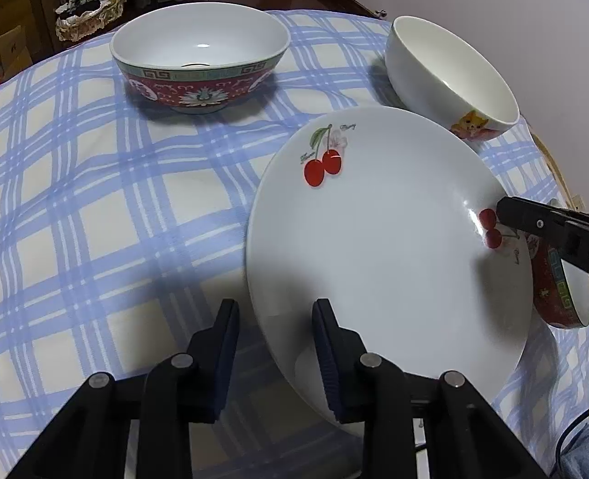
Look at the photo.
What depth does the camera see pixel 514,223 at (mm)? Answer: 146 millimetres
What is the distance between the camera and pixel 235,30 (mm)? Answer: 162 millimetres
Pixel 115,385 closer than 30 millimetres to the lens? Return a boolean. Answer: false
Which of these is closer to the viewer: pixel 280,395 or pixel 466,43? Answer: pixel 280,395
Need the camera-distance difference: pixel 473,235 minus pixel 73,313. Use mm. Answer: 66 millimetres
Could you work out the distance between pixel 466,43 and pixel 514,223 (mm)? Answer: 197 millimetres
